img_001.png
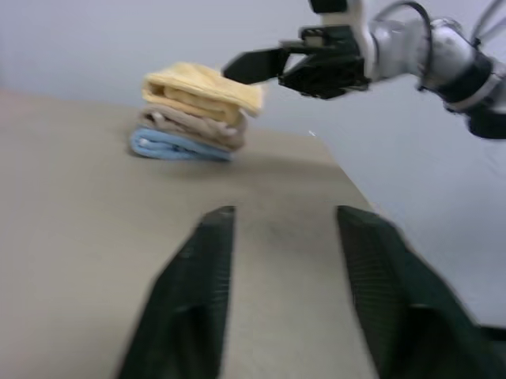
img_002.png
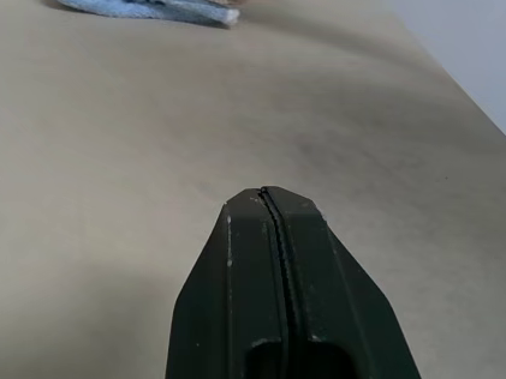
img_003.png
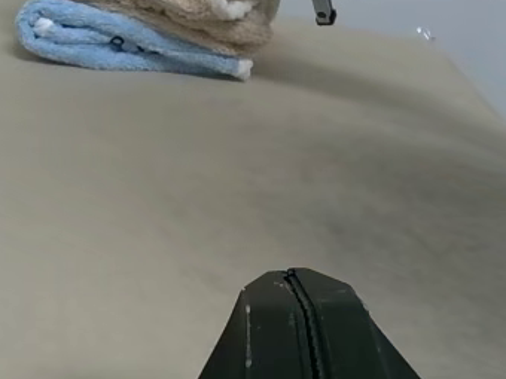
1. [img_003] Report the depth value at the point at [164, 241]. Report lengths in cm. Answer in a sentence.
I'd say 23 cm.
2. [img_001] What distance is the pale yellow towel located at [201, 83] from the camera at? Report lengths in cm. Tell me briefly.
45 cm or so.
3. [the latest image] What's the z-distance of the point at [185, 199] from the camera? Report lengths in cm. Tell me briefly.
27 cm, roughly.
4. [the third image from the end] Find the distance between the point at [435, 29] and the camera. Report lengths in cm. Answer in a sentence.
It's 32 cm away.
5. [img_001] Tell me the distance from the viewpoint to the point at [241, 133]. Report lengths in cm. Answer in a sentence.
The camera is 49 cm from the point at [241, 133].
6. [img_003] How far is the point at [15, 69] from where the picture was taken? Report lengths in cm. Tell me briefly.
Around 38 cm.
